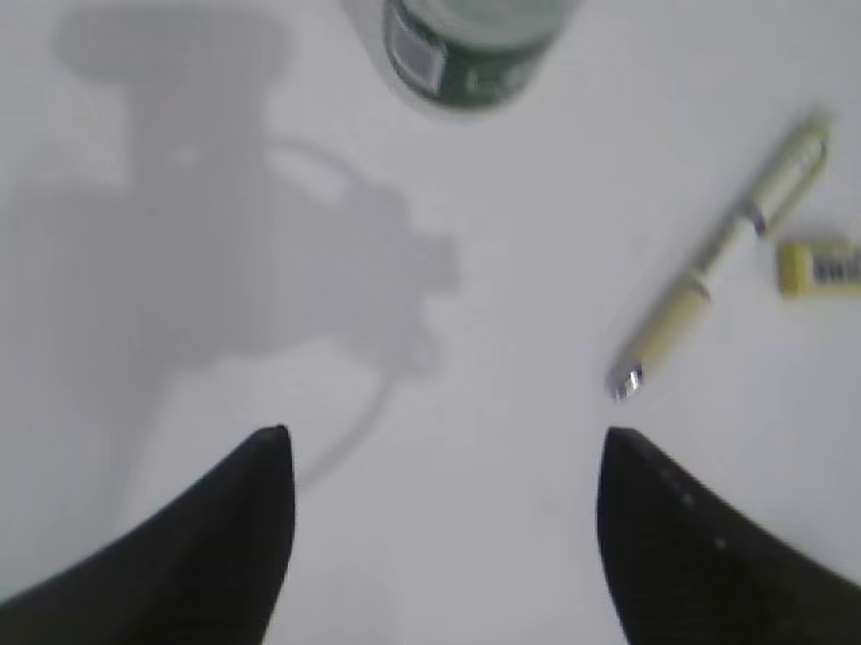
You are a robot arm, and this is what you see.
What is the lateral distance, with direction, from the gripper tips to the cream pen at (720, 257)?
About 0.107 m right, I think.
camera to the cream pen at (720, 257) distance pls
I'd say 0.254 m.
